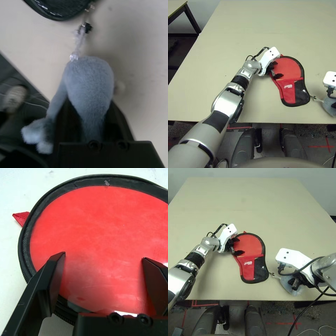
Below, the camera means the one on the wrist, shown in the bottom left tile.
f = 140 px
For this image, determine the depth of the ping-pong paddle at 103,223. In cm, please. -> Close to 14.7 cm.
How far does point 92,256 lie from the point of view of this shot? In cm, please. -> About 13.0 cm.
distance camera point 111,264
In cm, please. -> I'd say 12.5 cm.
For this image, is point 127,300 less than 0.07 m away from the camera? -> no
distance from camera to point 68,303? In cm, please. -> I'd say 11.4 cm.
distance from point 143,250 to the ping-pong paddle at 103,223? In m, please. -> Somewhere around 0.048 m.
